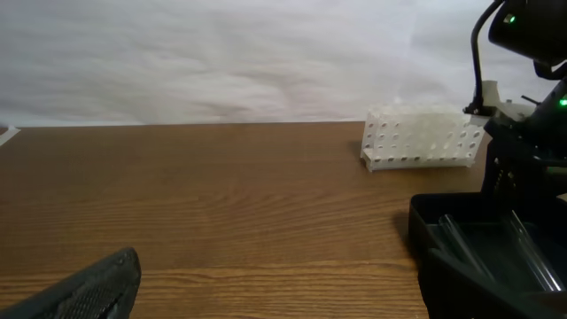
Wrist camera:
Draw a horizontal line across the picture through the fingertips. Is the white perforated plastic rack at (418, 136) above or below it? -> above
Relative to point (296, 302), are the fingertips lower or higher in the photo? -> higher
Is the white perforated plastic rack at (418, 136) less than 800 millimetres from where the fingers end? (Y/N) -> Y
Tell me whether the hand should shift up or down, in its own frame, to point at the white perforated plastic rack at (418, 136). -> down
